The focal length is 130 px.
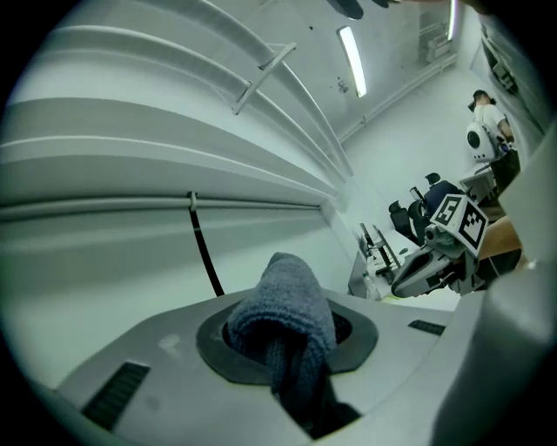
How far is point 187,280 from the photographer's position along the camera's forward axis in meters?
0.406

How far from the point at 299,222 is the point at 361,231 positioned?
168.3 centimetres

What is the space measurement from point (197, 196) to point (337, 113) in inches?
111.58

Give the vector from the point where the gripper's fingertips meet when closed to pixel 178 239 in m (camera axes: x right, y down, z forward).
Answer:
(-0.422, 0.019, 0.349)

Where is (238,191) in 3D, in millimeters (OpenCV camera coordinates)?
(-247, -186, 756)

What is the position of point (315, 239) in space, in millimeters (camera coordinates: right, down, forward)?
(355, 178, 1294)

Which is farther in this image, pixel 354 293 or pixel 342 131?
pixel 342 131

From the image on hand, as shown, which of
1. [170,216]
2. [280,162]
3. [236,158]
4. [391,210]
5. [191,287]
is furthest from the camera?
[391,210]

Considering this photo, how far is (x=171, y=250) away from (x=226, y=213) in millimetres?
356

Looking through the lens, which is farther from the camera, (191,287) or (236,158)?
(236,158)

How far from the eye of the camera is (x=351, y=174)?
2012 millimetres

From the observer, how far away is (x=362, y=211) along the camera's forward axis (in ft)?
7.748

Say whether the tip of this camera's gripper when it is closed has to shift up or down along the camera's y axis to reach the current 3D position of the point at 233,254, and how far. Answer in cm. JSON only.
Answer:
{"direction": "down", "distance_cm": 10.4}

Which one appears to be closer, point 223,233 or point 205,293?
point 205,293

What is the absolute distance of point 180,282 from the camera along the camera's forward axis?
0.384 m

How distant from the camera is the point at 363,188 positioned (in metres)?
2.324

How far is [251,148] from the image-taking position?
76.0 centimetres

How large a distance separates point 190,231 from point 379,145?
10.558 feet

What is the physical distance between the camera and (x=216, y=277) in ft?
1.609

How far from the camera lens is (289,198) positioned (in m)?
1.198

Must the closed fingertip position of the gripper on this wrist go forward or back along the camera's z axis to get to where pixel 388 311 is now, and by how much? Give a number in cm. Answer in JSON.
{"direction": "back", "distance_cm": 6.3}

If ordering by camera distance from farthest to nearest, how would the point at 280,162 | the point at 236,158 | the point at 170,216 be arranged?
the point at 280,162
the point at 236,158
the point at 170,216

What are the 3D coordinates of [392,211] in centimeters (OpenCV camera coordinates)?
(197.9, -19.5, 189.9)

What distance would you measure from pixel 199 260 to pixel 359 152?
3.108 meters

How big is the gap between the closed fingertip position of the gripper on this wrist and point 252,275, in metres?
0.563

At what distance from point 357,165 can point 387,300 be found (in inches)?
100.58

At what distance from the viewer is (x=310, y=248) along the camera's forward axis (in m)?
1.126
